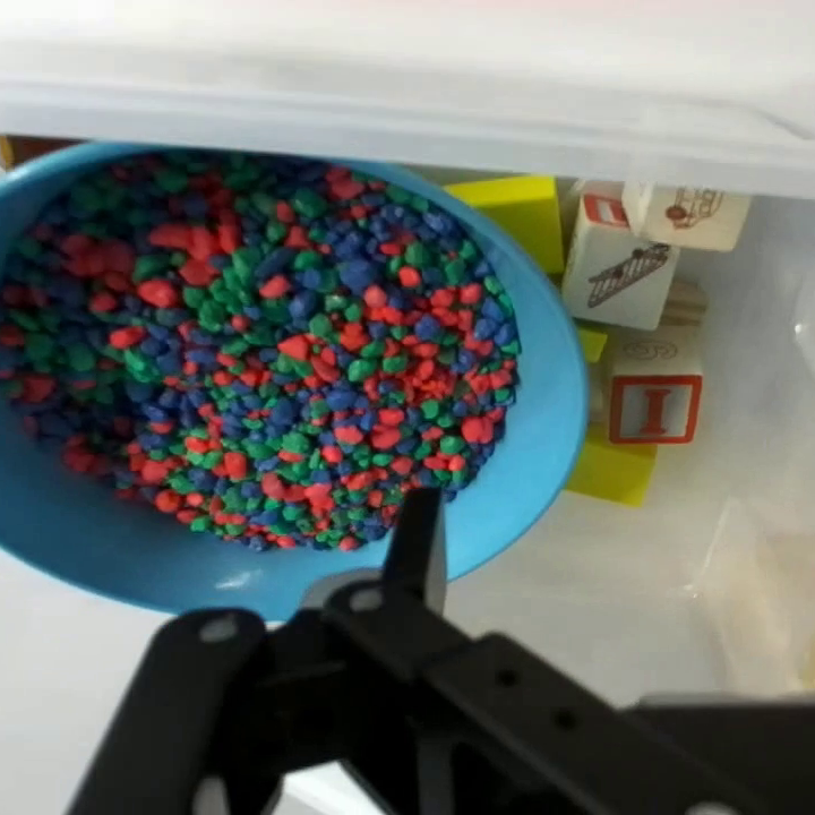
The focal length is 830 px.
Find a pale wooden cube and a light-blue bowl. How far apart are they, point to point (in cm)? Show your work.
Pale wooden cube: pixel (620, 264), depth ≈ 25.2 cm
Light-blue bowl: pixel (92, 539), depth ≈ 26.2 cm
Offset across the image ≈ 18.6 cm
Depth offset = 26.2 - 25.2 = 1.0 cm
Distance = √(offset across the image² + depth offset²) = √(18.6² + 1.0²) = 18.6 cm
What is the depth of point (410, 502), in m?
0.15
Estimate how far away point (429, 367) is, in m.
0.24
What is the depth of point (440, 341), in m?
0.24
